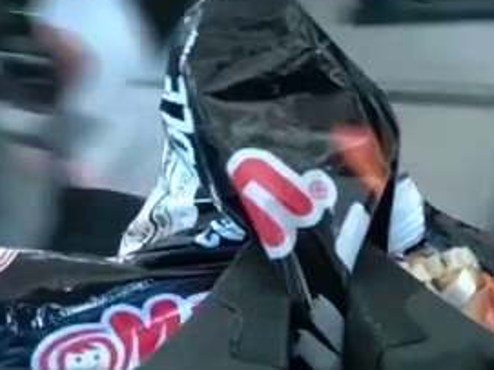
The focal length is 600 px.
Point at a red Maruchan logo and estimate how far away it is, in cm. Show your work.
Location: (287, 197)
Opposite edges: (234, 156), (309, 225)
Apparent size = √((309 − 234)² + (225 − 156)²) = 102 px
Physical size ≈ 1.6 cm
Distance = focal length × physical size / apparent size = 600 × 1.6 / 102 = 9.4 cm
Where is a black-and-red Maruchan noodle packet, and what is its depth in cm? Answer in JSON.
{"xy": [35, 310], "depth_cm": 10.9}
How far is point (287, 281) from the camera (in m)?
0.080
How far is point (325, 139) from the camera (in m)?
0.094
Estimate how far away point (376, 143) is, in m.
0.094
